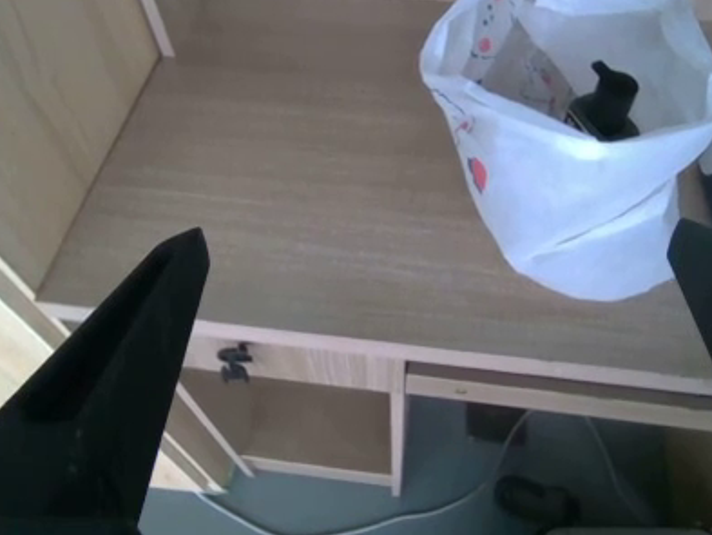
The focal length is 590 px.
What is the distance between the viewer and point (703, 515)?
3.098ft

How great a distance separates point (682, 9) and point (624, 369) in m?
0.323

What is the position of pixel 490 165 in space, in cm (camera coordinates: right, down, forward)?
(9.8, -7.4, 44.2)

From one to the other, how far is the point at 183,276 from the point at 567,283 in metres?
0.402

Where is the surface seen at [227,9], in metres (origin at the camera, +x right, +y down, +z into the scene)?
(-0.155, -0.308, 0.730)

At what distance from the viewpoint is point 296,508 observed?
106.3 cm

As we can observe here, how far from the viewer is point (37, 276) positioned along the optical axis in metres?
0.513

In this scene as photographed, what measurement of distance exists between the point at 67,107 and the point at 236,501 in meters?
0.776

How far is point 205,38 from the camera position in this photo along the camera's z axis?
2.297ft

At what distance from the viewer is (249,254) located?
528 millimetres

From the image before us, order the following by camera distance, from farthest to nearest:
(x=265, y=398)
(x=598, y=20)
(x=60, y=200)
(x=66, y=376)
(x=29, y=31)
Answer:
1. (x=265, y=398)
2. (x=598, y=20)
3. (x=60, y=200)
4. (x=29, y=31)
5. (x=66, y=376)

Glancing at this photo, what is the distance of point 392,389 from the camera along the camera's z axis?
23.44 inches

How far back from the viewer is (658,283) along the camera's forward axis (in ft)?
1.649

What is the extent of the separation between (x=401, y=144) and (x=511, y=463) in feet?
2.387

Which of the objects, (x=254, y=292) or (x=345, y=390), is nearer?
(x=254, y=292)

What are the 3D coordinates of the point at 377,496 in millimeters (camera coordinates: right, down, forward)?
(38, 408, 1069)

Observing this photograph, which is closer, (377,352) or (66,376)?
(66,376)

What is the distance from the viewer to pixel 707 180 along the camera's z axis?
54.8 centimetres

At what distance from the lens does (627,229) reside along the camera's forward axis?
44.7 centimetres

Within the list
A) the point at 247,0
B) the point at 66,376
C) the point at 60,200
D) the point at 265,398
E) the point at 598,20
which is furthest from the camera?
the point at 265,398

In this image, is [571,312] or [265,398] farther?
[265,398]

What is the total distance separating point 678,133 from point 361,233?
0.859 feet

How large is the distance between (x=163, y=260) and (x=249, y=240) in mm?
429
